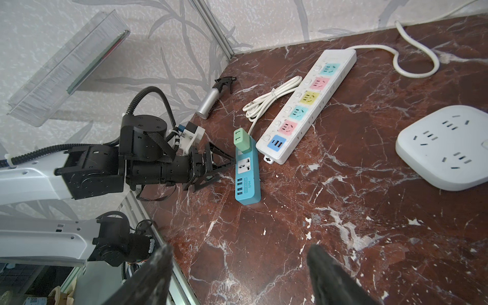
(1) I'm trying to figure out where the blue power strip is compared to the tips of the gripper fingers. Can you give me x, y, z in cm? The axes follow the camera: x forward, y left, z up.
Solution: (28.4, -2.5, -2.0)
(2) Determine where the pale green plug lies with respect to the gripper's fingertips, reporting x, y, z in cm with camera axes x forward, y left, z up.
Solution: (30.4, -1.1, 8.6)
